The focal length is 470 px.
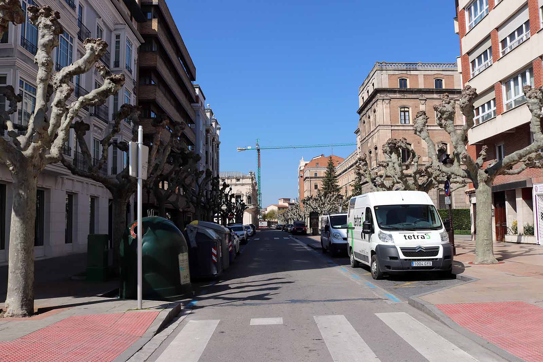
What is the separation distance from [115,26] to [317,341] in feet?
102

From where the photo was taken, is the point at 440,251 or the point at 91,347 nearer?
the point at 91,347

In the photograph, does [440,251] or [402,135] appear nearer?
[440,251]

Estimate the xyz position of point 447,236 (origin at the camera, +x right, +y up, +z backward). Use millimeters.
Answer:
(4861, -1538, -12875)

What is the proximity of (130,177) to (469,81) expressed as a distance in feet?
83.7

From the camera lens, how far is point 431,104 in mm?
60406

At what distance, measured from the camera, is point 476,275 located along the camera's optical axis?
1271cm

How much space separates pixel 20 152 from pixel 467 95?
43.5 ft

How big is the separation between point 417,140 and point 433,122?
388 cm

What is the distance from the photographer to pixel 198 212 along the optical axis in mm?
38438

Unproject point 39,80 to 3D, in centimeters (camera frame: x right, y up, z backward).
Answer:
(-453, 197, -910)

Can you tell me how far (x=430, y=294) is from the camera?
9.78m

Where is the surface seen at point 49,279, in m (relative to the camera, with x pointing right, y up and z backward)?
(-6.72, -2.97, -14.12)

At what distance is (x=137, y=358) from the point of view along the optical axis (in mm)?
5855

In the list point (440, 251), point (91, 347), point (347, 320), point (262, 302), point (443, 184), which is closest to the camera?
point (91, 347)

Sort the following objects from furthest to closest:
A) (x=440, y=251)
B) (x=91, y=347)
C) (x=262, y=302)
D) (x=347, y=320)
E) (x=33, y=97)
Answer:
(x=33, y=97)
(x=440, y=251)
(x=262, y=302)
(x=347, y=320)
(x=91, y=347)

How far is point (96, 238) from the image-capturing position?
528 inches

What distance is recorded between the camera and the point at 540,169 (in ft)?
80.9

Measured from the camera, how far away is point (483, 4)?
96.5 feet

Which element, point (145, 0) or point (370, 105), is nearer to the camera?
point (145, 0)

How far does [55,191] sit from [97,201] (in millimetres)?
6237

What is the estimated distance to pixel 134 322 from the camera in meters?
7.61

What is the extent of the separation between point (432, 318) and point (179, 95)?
45933 mm
